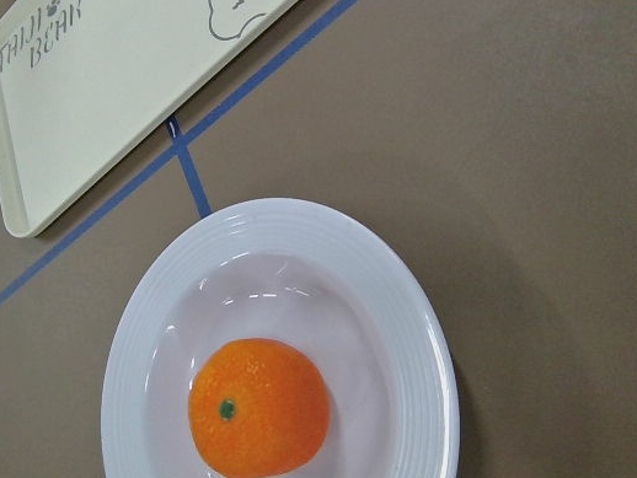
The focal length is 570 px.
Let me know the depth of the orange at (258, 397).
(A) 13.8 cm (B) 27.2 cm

B

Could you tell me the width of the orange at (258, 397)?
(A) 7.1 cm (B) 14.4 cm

A

